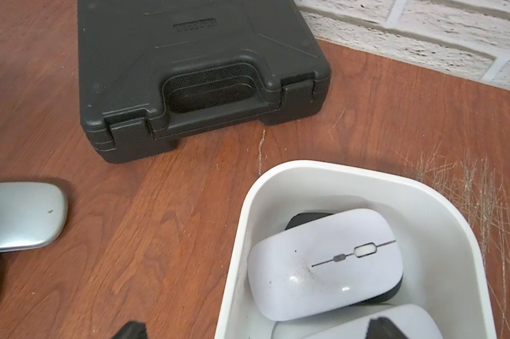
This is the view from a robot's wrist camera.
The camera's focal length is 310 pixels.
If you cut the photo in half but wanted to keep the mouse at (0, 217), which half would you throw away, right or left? right
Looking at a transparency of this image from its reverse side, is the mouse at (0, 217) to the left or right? right
